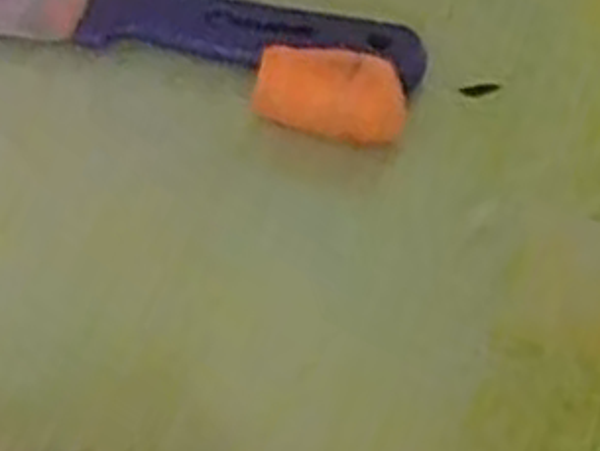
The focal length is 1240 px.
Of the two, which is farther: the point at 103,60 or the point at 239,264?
the point at 103,60

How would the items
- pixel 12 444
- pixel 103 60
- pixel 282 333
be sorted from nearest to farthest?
pixel 12 444 < pixel 282 333 < pixel 103 60

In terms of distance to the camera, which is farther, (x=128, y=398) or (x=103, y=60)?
(x=103, y=60)

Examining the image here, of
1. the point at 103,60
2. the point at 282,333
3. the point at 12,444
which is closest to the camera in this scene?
the point at 12,444

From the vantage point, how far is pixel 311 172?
379 mm

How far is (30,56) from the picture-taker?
40.5 cm

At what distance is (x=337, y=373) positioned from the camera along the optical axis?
335mm

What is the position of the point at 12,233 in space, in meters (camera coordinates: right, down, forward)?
(-0.083, 0.002, 0.355)

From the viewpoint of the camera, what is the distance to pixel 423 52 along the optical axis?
0.413 metres

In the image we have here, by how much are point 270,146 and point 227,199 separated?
25mm

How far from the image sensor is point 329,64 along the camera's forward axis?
0.378m

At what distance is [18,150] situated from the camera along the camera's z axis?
37.5cm

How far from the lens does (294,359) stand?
335mm

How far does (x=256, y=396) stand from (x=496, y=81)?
14.9 centimetres

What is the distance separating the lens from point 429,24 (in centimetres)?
42.4

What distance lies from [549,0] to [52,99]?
0.584ft

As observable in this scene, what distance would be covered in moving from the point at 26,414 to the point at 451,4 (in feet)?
0.689

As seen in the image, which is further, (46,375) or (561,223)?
(561,223)

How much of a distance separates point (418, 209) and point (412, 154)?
21mm

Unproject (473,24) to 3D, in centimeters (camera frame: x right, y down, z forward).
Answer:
(5.9, -6.8, 43.2)

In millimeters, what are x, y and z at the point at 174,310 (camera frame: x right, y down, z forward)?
(-35, 23, 340)

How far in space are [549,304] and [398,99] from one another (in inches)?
3.09

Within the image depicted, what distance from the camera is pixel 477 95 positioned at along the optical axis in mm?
411
